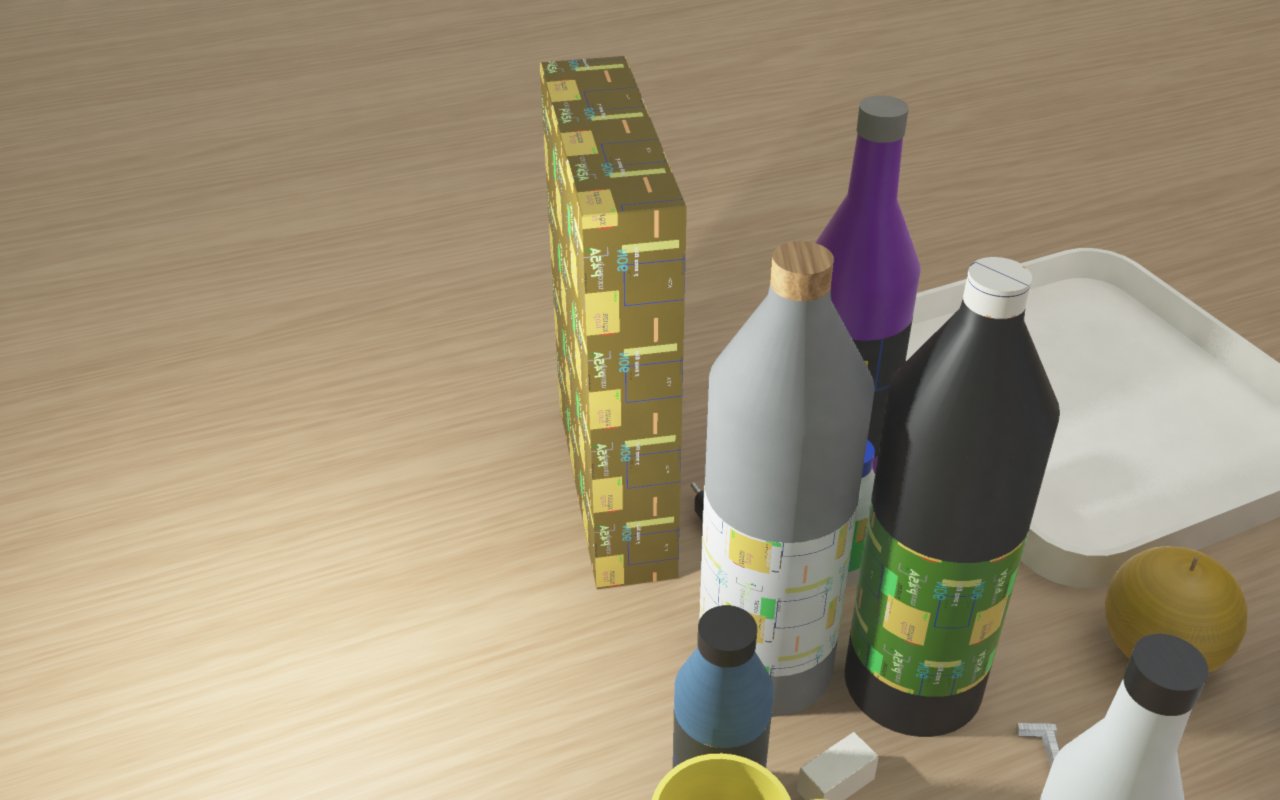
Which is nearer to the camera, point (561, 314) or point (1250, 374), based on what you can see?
point (561, 314)

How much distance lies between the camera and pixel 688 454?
0.966 metres

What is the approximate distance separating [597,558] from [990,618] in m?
0.265

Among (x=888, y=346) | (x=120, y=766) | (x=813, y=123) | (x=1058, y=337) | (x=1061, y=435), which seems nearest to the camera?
(x=120, y=766)

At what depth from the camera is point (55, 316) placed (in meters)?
1.113

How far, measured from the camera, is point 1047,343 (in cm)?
107.1

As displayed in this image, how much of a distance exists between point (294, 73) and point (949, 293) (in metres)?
0.862

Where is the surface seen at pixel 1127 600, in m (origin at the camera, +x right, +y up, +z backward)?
(0.304, -0.125, -0.774)

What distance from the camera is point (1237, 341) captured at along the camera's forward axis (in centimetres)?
102.7

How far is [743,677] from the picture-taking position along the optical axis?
630 mm

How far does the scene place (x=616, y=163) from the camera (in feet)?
2.342

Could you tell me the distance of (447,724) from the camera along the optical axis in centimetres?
77.2

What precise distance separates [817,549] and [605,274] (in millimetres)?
193

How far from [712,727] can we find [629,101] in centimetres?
38.4

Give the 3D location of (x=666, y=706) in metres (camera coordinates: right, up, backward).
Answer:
(0.017, -0.193, -0.782)

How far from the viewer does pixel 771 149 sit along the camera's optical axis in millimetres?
1351

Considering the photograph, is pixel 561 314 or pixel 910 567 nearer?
pixel 910 567
